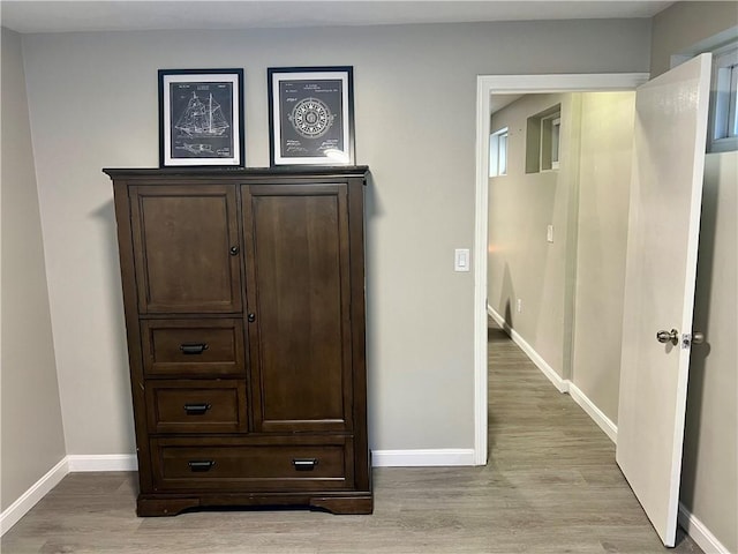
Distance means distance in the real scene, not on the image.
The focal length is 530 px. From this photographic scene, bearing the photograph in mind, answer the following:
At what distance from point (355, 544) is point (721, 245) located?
1947 mm

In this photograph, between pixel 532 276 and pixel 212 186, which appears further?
pixel 532 276

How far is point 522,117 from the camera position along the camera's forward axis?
4844 millimetres

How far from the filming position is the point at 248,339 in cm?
238

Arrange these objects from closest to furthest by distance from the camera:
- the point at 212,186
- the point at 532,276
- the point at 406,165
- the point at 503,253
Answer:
the point at 212,186, the point at 406,165, the point at 532,276, the point at 503,253

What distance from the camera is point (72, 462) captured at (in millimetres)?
2934

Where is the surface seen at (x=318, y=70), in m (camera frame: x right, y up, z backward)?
(-0.25, 1.02, -2.60)

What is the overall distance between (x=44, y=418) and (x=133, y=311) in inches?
37.7

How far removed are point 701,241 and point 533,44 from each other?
1211 millimetres

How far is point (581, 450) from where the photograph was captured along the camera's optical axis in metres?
3.05

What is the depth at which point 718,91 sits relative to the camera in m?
2.22

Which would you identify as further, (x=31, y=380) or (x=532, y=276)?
(x=532, y=276)

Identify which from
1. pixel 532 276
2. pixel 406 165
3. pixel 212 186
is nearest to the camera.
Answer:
pixel 212 186

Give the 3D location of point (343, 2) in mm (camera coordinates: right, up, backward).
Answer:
(-111, 1166, -2242)

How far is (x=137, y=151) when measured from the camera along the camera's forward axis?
268cm

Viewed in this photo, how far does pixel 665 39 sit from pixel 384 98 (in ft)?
4.30

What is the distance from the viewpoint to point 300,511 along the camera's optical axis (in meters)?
2.53

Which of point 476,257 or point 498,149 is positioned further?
point 498,149

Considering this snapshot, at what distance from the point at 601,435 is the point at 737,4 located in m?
2.36

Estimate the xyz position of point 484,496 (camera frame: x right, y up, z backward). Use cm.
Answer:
(58, -110, -263)

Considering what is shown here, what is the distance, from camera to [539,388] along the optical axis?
402 centimetres

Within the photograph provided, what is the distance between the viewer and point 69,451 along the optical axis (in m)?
2.93

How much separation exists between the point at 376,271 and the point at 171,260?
39.9 inches
